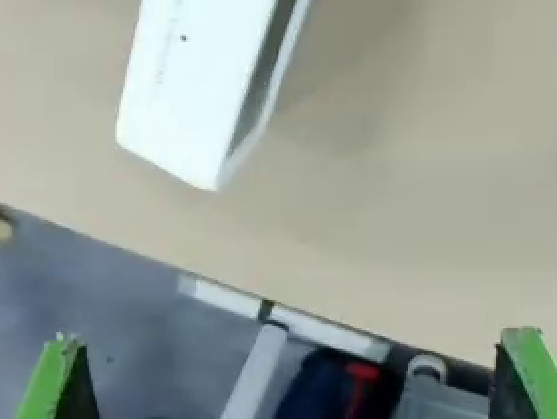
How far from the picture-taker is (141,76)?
0.267m

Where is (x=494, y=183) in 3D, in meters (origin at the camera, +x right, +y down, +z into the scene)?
(0.102, -0.011, 0.330)

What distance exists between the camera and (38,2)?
344mm

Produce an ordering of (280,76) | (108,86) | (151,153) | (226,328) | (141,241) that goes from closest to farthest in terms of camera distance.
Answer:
(151,153) → (280,76) → (108,86) → (141,241) → (226,328)

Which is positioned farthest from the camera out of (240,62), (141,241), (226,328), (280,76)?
(226,328)

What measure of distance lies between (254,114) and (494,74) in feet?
0.350

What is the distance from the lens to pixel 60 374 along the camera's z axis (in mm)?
129

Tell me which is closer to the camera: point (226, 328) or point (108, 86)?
point (108, 86)

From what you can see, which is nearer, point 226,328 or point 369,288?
point 369,288

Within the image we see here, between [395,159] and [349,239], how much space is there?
0.054 meters

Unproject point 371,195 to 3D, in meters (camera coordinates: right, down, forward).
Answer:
(0.046, -0.007, 0.353)

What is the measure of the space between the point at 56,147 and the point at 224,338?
1.359 meters

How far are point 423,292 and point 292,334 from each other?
1225 mm

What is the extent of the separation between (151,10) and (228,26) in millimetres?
30

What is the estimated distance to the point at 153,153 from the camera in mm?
285

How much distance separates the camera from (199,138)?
0.273 meters

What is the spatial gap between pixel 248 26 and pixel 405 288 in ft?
0.619

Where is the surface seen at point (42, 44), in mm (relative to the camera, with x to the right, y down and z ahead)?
(-125, -85, 358)

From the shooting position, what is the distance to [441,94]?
31.4 centimetres

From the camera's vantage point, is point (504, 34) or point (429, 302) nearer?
point (504, 34)

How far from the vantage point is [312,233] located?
1.234 ft

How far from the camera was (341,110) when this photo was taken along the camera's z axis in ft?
1.089

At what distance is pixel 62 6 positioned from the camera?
342 millimetres
